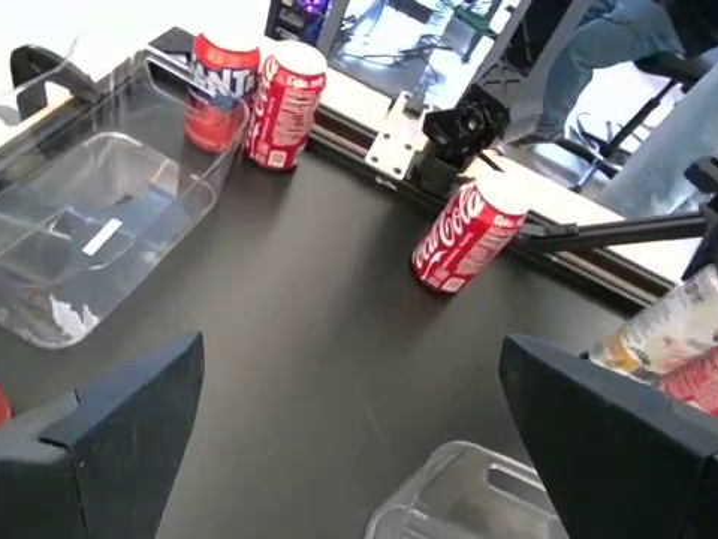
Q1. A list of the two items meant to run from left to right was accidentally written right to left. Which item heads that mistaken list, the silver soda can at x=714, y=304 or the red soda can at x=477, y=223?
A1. the silver soda can

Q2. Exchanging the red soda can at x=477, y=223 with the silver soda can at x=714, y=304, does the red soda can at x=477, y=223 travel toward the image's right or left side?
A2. right

